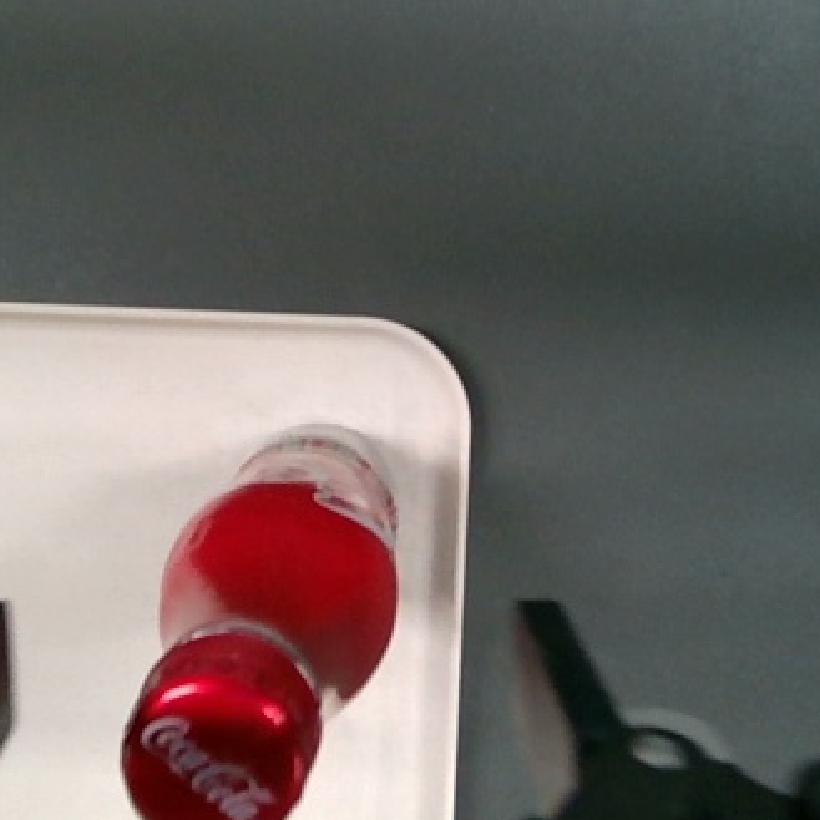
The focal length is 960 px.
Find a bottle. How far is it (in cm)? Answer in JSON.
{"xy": [280, 584], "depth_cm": 19.5}
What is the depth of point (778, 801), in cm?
9.8
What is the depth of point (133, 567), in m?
0.323
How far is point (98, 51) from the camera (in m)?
0.330
